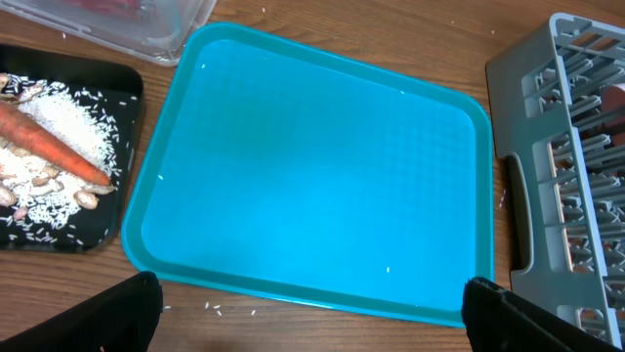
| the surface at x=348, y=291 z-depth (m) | 0.345 |
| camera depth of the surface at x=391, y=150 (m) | 0.405 |
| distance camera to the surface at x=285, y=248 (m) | 0.342 |
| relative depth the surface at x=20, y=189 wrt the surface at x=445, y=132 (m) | -0.136 |
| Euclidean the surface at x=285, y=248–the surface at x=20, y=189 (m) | 0.259 |
